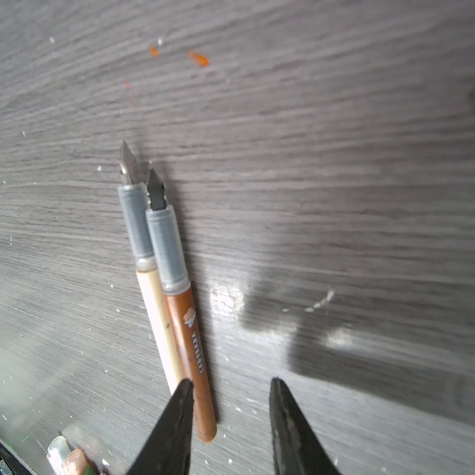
In this image, the brown pen at column 161, row 216 sits on the gripper's left.
The approach depth from the fingertips to the brown pen at column 161, row 216 is about 2.7 cm.
